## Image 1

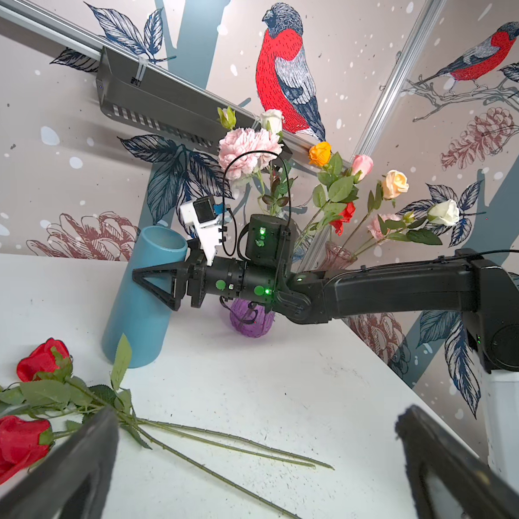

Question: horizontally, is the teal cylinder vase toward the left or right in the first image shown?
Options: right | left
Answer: left

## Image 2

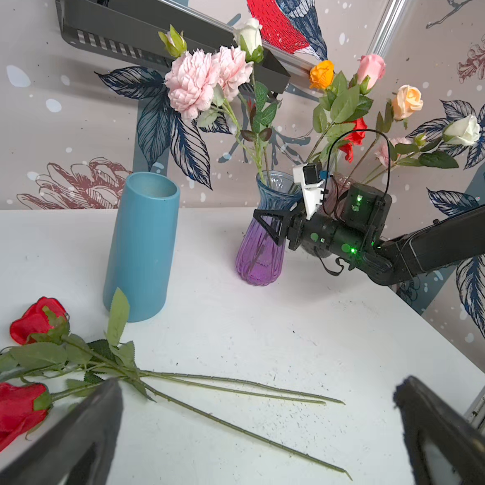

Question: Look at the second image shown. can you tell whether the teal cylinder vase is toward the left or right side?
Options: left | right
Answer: left

